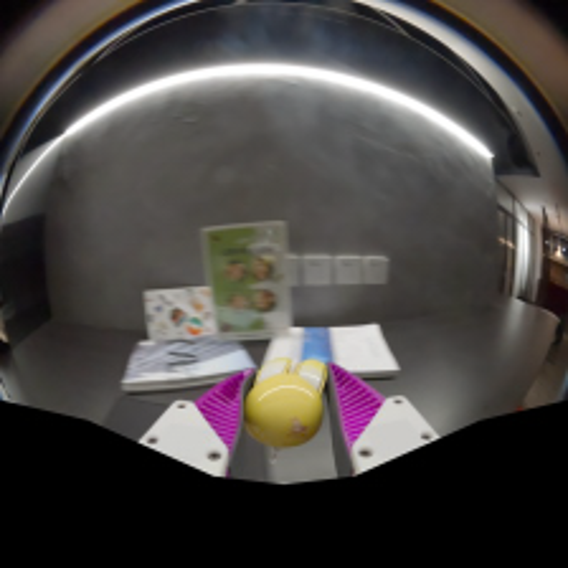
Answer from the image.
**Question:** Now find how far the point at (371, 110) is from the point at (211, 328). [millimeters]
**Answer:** 943 mm.

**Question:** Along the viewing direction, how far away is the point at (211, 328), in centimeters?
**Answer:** 62.5 cm.

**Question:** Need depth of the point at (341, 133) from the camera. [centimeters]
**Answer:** 58.7 cm.

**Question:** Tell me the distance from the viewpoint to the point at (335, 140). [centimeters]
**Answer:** 59.2 cm.

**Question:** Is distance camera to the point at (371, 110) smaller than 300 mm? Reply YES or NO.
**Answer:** NO.

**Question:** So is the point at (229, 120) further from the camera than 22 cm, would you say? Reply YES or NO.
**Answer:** YES.

